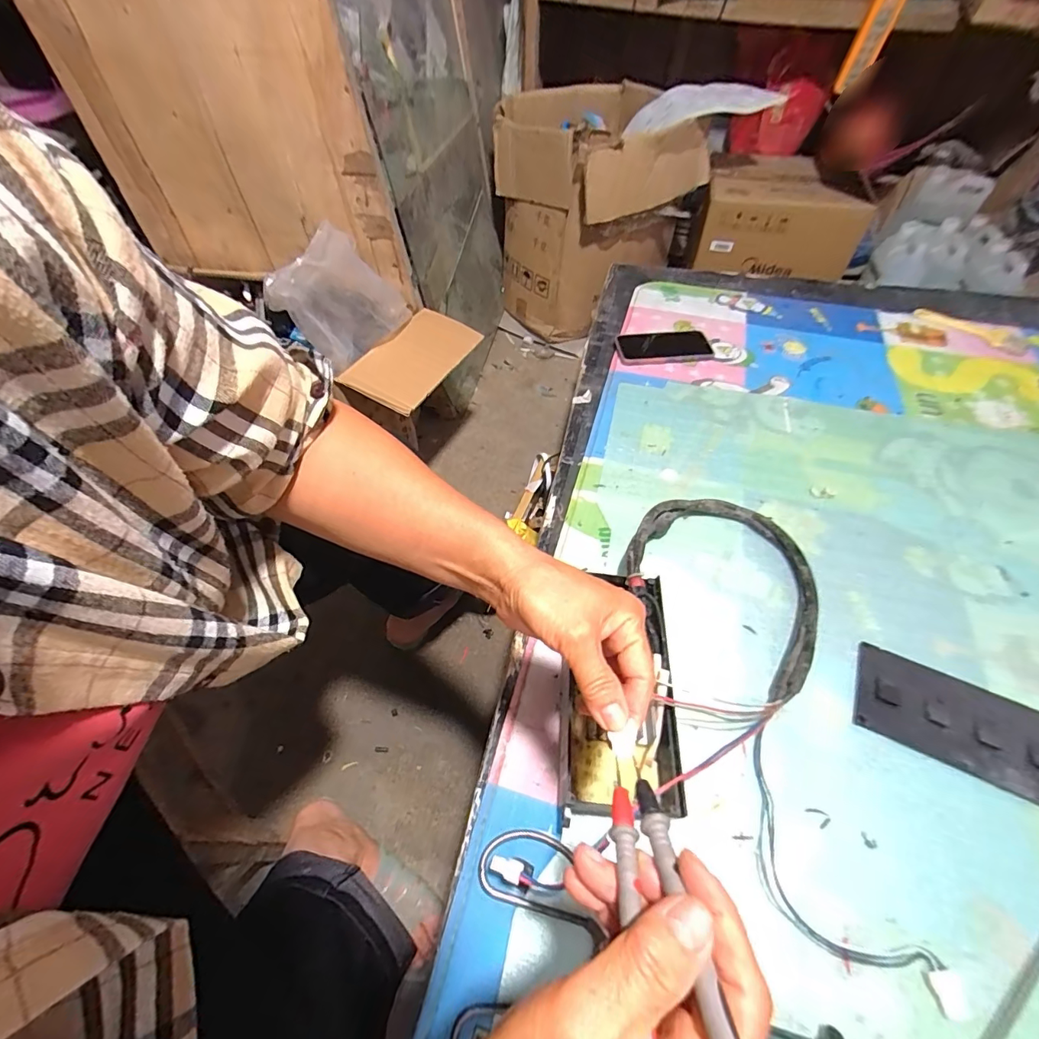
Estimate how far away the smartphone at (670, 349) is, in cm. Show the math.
Edge pixels: (615, 350), (711, 346)
Real size across the view ~ 15.8 cm
Size in the image = sqrt((711 - 615)**2 + (350 - 346)**2) = 96 px
Focal length ~ 460 px
Distance = focal length * real size / size in the image = 460 * 15.8 / 96 = 75.7 cm
